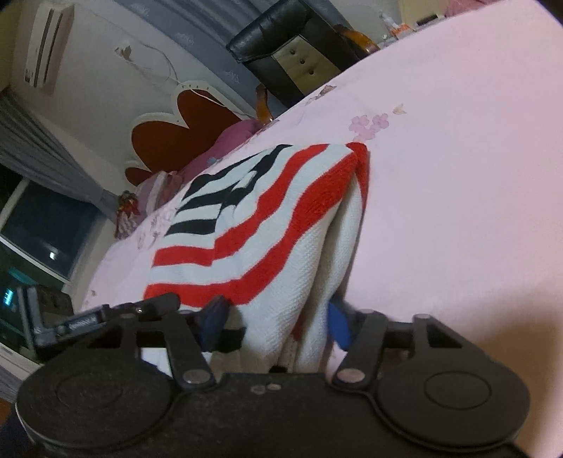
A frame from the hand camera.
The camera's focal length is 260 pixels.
The spot at (367, 119) has a depth from the camera of 20.2 cm.
The spot at (165, 154) sits 189.3 cm from the camera.
The spot at (247, 111) lies at a distance from the spot at (422, 56) of about 153.4 cm.
Seen from the camera, of the spot at (130, 289) and the spot at (466, 170) the further one is the spot at (130, 289).
